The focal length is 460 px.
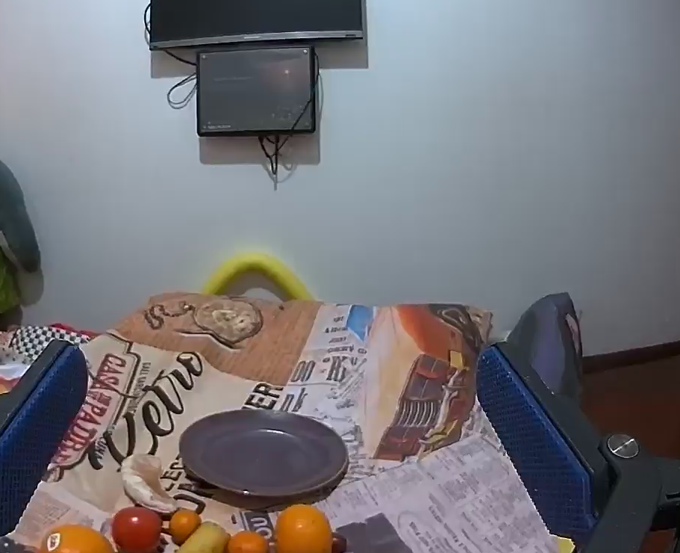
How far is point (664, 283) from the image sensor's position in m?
1.685

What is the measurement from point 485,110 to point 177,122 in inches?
42.04

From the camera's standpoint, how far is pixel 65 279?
62.47 inches

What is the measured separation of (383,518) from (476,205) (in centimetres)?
130.2

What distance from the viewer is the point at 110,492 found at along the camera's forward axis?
418 mm

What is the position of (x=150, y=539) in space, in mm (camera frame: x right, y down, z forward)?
(-157, 241, 340)

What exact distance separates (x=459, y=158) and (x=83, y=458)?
4.632 ft

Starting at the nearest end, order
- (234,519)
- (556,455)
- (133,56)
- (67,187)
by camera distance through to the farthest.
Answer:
(556,455) → (234,519) → (133,56) → (67,187)

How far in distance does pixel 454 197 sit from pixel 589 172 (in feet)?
1.843

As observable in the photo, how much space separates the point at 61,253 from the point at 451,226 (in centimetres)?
146.4

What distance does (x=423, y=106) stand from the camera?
57.48 inches

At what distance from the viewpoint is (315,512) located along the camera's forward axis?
0.370 meters

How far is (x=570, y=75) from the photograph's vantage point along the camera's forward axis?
1.436m

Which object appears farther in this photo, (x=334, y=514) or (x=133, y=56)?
(x=133, y=56)

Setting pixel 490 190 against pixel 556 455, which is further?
pixel 490 190

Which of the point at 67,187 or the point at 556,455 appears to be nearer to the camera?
the point at 556,455

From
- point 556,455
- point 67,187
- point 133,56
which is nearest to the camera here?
point 556,455

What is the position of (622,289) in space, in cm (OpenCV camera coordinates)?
(118.8, 9.0, 167.8)

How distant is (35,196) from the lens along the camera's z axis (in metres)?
1.489

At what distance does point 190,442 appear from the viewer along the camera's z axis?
19.78 inches

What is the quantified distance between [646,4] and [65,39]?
2342 millimetres

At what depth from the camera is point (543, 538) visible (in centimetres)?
37.7

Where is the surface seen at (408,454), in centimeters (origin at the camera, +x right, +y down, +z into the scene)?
(8.7, 21.7, 53.0)
